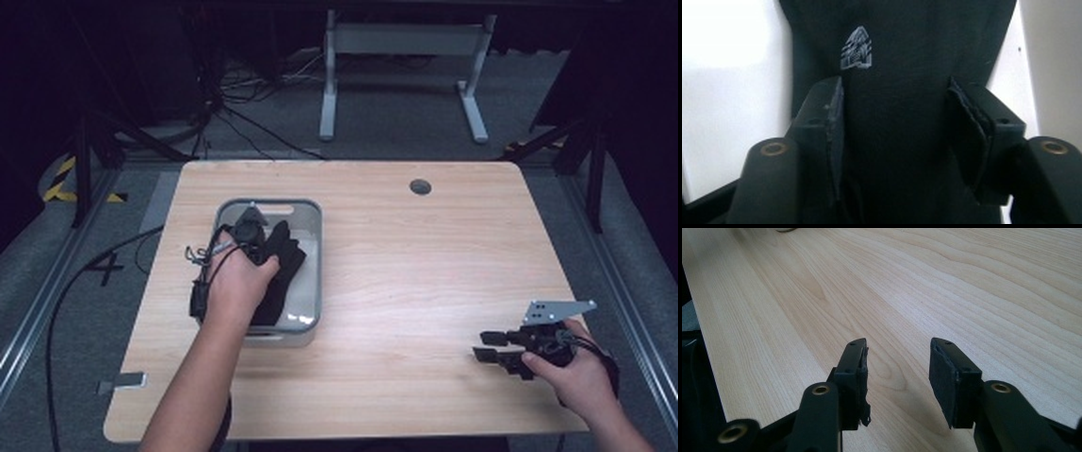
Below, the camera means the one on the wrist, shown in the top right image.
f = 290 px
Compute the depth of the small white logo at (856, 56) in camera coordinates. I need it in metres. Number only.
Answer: 0.112
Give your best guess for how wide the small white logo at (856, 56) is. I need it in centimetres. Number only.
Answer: 1.2
